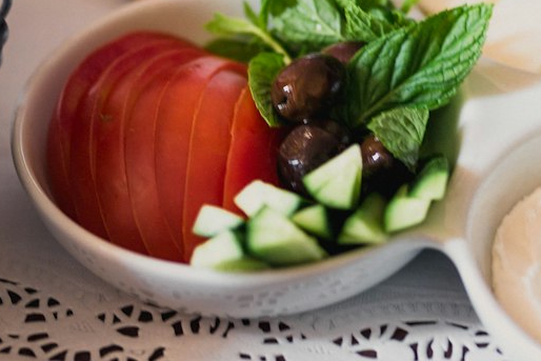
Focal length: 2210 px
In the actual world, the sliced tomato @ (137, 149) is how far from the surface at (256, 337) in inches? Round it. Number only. 2
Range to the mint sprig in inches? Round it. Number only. 23
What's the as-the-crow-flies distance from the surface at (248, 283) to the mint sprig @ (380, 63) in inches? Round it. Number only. 3
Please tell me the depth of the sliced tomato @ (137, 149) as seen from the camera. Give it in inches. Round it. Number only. 23
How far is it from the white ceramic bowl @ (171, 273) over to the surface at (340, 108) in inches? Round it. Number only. 3
